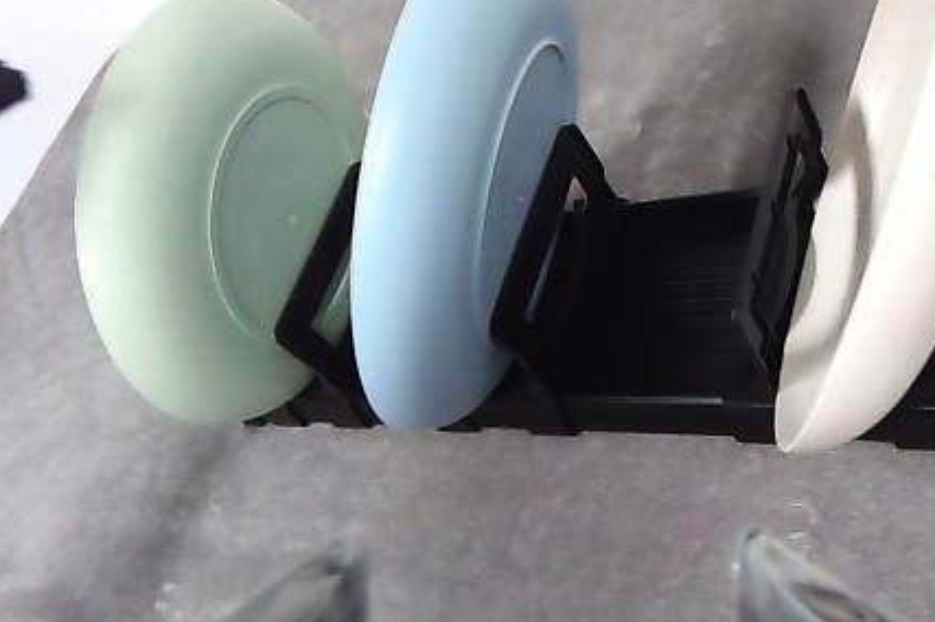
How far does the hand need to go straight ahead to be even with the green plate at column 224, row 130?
293 mm in the pointing direction.
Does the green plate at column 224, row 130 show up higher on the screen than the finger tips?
Yes.
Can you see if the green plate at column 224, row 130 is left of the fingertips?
Yes
